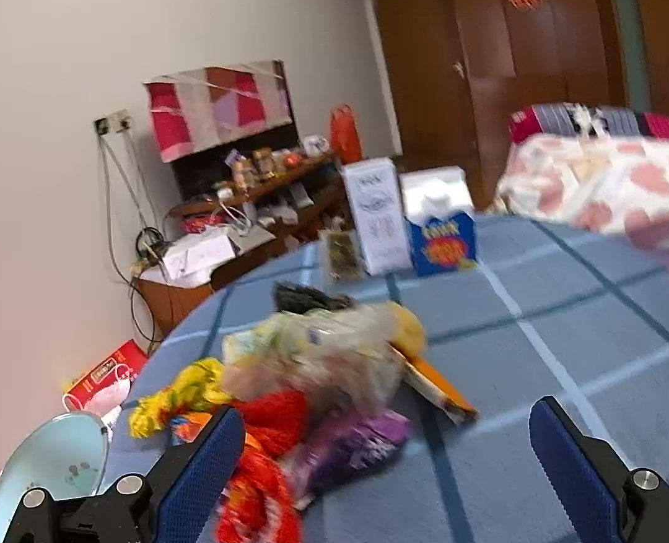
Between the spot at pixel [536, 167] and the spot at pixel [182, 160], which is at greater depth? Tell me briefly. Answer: That's the spot at pixel [182, 160].
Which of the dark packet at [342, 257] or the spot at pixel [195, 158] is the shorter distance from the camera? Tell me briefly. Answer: It's the dark packet at [342, 257].
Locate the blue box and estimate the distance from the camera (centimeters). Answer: [445, 244], 41.2 centimeters
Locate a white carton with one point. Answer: [380, 223]
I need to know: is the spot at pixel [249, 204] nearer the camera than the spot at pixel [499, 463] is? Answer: No.
